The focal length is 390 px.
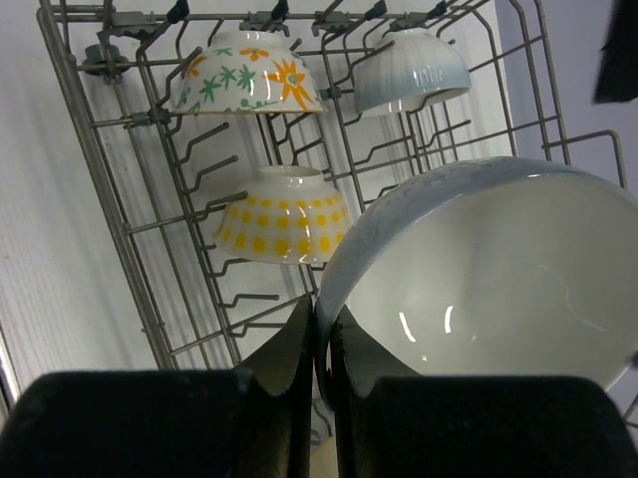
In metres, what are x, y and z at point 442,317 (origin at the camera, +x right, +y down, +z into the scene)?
(0.052, 0.033, 0.179)

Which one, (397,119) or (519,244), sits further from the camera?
(397,119)

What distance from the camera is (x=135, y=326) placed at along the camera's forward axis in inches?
13.86

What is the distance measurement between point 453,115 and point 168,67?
1.235 feet

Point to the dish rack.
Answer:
[111, 198]

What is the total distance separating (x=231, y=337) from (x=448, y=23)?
45.0 centimetres

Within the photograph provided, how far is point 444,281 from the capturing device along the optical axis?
0.175 m

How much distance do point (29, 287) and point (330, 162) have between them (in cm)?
30.0

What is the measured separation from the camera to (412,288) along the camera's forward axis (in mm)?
173

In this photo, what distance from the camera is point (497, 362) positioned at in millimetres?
172

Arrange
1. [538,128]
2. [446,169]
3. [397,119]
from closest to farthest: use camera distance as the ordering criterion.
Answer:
1. [446,169]
2. [397,119]
3. [538,128]

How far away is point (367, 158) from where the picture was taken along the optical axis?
0.467 meters

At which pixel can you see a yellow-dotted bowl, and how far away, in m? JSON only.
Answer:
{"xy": [284, 229], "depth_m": 0.279}

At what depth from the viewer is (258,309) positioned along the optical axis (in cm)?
40.4

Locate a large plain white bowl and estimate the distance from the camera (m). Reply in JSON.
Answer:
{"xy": [498, 289], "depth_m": 0.172}

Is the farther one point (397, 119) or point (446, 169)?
point (397, 119)

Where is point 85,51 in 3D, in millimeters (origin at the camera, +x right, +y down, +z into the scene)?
(-201, -161, 322)

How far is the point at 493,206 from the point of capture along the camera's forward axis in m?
0.151

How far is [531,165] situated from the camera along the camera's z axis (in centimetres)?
11.2

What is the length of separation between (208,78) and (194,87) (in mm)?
13
